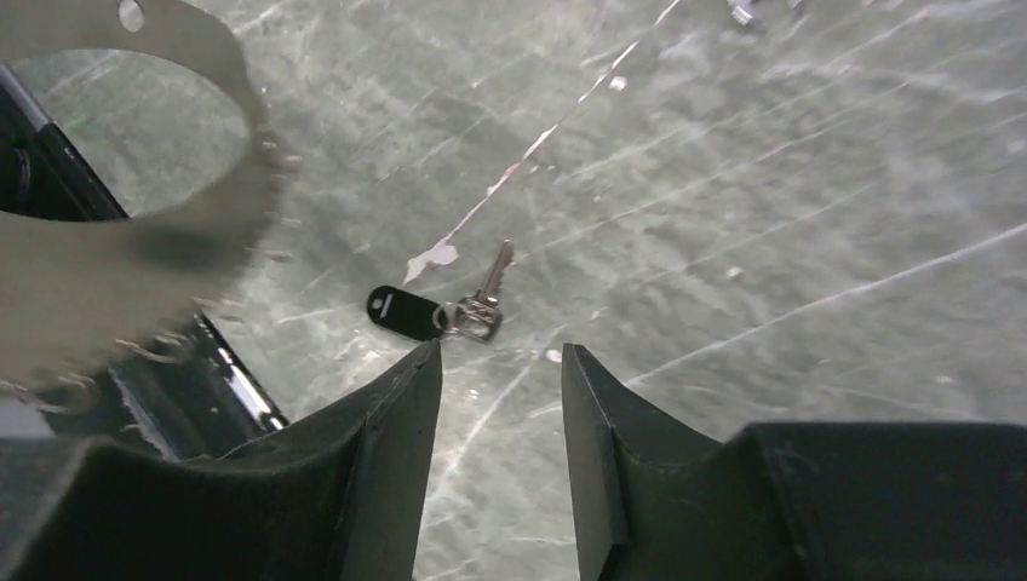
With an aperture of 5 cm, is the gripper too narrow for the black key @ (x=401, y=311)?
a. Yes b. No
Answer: b.
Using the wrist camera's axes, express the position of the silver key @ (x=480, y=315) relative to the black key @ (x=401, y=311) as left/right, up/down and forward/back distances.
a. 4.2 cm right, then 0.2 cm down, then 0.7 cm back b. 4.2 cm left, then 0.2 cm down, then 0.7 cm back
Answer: a.
